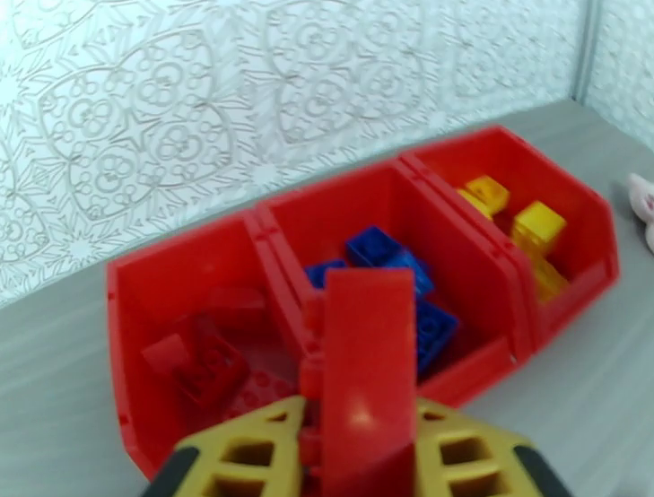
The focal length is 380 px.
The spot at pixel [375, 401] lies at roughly 0.071 m from the camera.
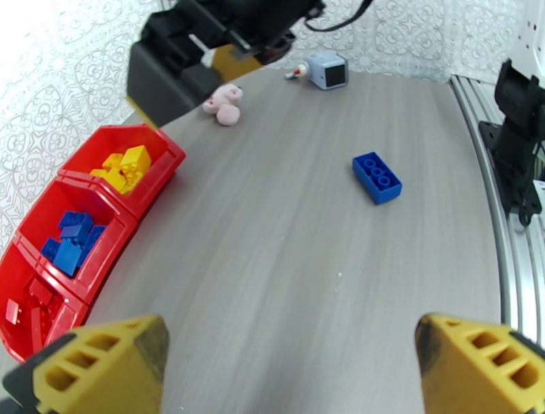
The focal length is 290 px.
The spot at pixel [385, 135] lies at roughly 0.393 m from the camera.
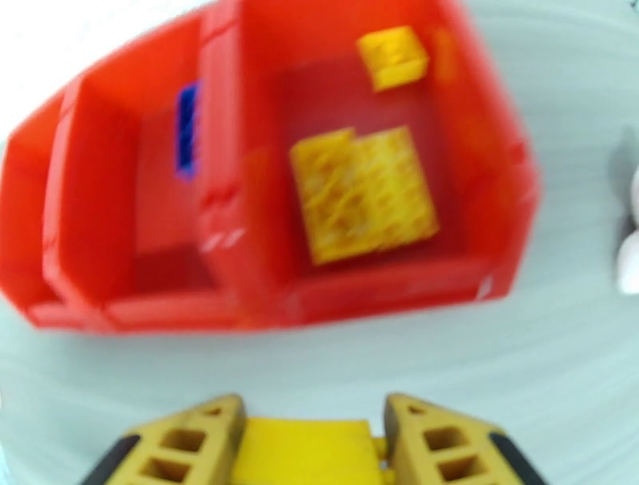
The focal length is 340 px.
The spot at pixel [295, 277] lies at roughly 0.173 m from the camera.
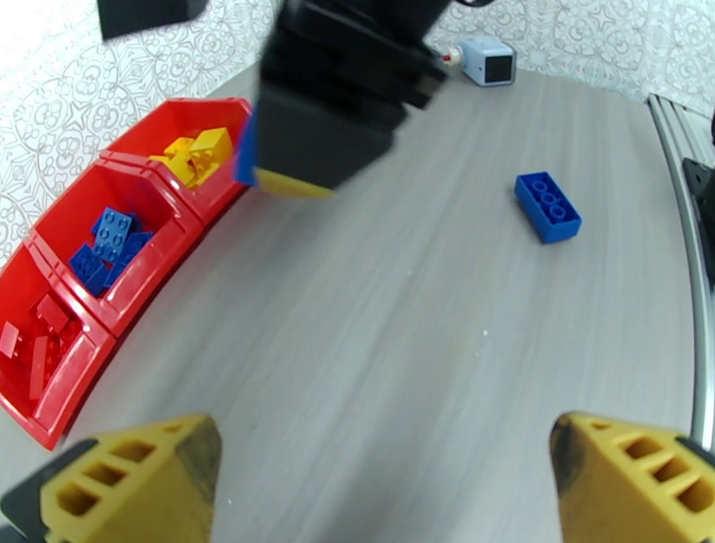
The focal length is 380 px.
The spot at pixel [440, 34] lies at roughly 0.568 m from the camera.
